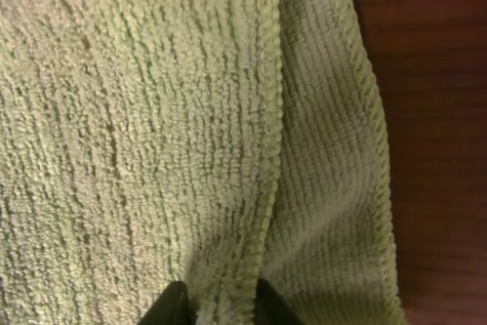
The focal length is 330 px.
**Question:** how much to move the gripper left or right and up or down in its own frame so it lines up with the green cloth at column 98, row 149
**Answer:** left by 1.3 in, up by 1.6 in

